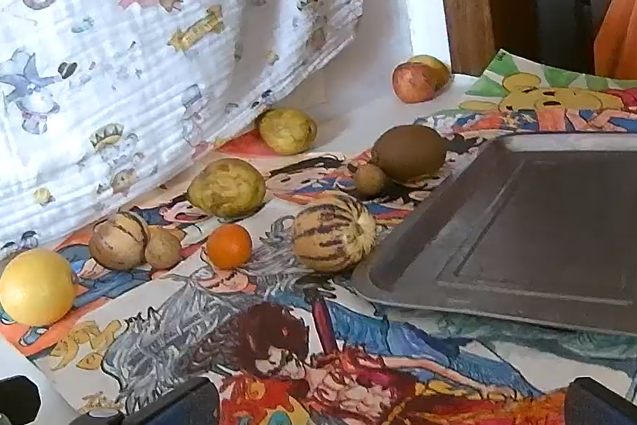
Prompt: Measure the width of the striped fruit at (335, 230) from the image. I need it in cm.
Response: about 5.2 centimetres

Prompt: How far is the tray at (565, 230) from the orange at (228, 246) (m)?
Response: about 0.231 metres

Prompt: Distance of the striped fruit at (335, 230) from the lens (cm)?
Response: about 32.0 centimetres

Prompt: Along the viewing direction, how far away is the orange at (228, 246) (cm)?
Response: about 35.8 centimetres

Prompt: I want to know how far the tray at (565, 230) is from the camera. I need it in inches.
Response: about 13.8 inches

